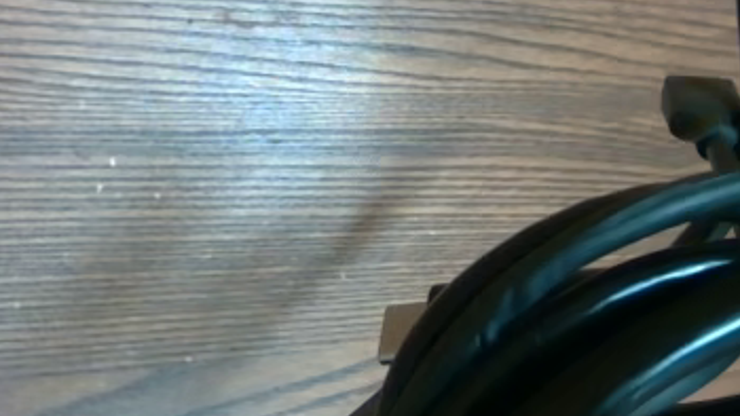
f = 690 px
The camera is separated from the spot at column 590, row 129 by 12in.
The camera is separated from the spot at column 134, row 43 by 10in.
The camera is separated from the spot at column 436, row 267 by 12in.
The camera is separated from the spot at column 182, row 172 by 11in.
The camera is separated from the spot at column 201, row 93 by 11in.
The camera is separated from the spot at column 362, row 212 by 11in.
